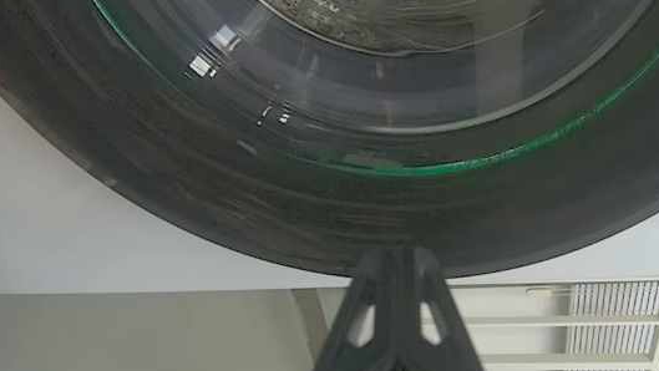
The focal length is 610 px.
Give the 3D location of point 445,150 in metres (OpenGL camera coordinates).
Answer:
(0.071, 0.022, -0.364)

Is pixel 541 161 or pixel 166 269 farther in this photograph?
pixel 166 269

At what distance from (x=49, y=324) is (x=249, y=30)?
551 mm

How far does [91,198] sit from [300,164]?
0.587ft

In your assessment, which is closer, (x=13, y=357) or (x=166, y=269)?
(x=166, y=269)

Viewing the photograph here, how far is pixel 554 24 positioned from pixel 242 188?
0.698ft

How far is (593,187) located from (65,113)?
1.008 feet

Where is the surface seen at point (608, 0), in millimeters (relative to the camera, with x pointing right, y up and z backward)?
(153, 102, -315)

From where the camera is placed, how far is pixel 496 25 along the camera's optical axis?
0.353m

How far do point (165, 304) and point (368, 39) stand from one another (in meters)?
0.794

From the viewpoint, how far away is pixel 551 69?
0.340 metres

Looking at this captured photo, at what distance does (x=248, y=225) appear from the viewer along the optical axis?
396 mm

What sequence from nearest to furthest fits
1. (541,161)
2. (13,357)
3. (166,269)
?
(541,161), (166,269), (13,357)

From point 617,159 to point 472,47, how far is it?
108 millimetres

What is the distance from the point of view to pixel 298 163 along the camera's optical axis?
376 mm

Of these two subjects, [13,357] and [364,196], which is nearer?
[364,196]

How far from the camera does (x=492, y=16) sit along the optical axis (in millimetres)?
352

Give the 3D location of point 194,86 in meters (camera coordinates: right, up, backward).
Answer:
(-0.079, 0.059, -0.366)

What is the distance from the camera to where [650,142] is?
318 mm

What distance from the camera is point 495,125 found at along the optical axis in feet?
1.162

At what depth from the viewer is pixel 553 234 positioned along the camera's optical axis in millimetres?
358

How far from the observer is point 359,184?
37.7 cm

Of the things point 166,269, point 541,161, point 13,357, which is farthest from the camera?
point 13,357
